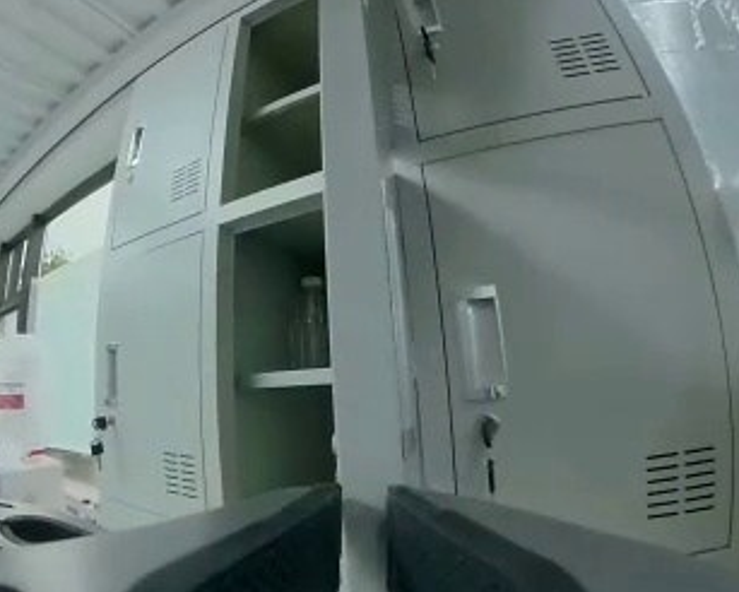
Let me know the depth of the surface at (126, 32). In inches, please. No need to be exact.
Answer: Roughly 57 in.
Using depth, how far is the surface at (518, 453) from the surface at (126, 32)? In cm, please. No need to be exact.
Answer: They're about 236 cm apart.
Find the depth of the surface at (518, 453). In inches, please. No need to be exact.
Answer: 12 in or so.
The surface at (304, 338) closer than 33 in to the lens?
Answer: yes
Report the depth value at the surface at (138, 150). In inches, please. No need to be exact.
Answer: About 25 in.
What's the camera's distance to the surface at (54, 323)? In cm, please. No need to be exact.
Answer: Close to 207 cm.
